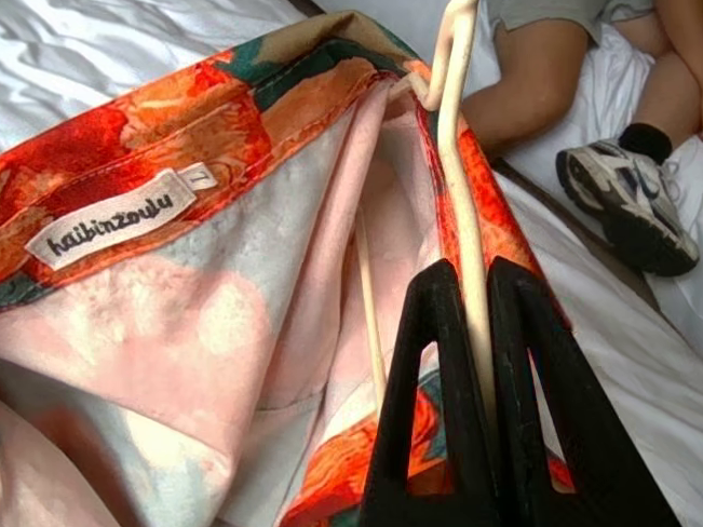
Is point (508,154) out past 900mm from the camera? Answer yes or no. yes
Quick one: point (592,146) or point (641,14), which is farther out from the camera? point (641,14)
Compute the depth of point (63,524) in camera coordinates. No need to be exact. 261mm
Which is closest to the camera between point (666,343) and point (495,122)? point (666,343)
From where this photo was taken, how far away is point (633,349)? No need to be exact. 570mm
